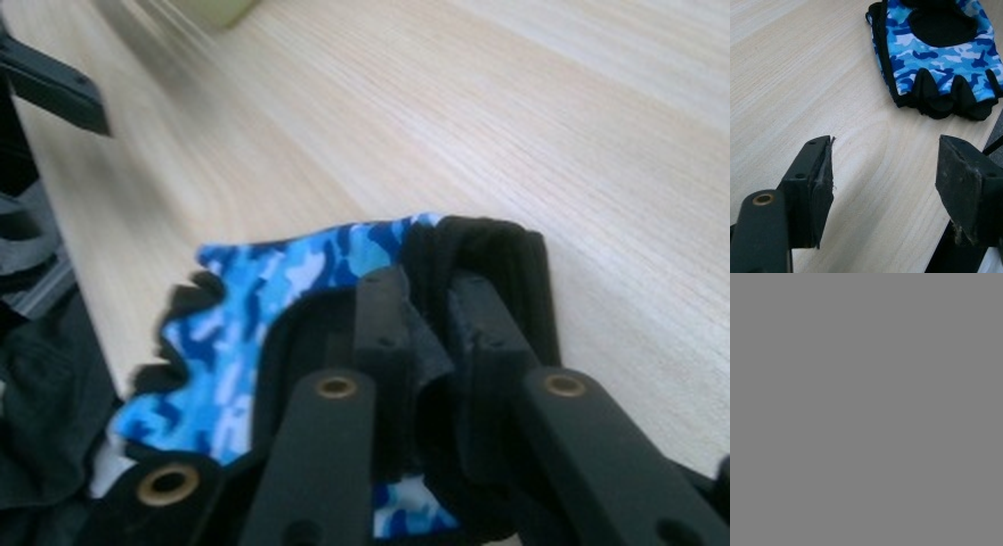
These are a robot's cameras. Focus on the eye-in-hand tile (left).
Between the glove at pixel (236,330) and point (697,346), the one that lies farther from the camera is the glove at pixel (236,330).
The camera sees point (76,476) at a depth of 294 mm.
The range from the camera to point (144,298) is 196 mm.
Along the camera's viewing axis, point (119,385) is 183 mm out.
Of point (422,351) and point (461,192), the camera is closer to point (422,351).
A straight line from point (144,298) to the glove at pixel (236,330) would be 69 mm long.
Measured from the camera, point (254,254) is 158 mm away.
